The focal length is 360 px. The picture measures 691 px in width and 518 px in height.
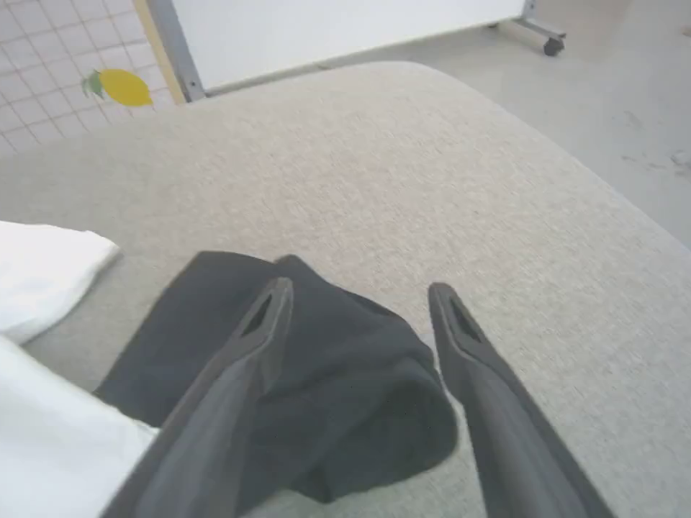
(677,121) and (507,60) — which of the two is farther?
(507,60)

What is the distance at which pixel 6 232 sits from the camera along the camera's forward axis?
0.758ft

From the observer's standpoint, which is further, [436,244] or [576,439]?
[436,244]

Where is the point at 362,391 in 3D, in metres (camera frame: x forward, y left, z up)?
(0.166, -0.008, -0.062)

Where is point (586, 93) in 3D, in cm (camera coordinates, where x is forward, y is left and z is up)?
(111.2, -78.2, 53.7)

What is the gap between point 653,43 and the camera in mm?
1289

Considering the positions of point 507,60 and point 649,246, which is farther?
point 507,60

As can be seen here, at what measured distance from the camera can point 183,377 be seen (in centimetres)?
17.6

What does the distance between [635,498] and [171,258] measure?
0.877 ft

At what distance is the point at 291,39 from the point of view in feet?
3.236

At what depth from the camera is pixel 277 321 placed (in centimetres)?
9.1

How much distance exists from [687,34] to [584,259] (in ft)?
6.129

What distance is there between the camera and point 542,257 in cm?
22.4

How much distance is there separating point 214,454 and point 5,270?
240 mm

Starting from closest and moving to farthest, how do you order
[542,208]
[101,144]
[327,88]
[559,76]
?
[542,208]
[101,144]
[327,88]
[559,76]

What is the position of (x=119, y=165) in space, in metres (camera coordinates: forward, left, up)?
(0.289, 0.186, 0.078)

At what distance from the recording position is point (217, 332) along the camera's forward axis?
0.193 m

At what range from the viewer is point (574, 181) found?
0.878 feet

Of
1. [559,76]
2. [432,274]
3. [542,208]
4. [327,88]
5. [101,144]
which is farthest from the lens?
[559,76]

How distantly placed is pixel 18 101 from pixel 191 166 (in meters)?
0.691

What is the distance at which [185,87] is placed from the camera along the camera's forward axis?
34.57 inches

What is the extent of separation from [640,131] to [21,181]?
1.358 m

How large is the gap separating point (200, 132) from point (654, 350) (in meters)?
0.368
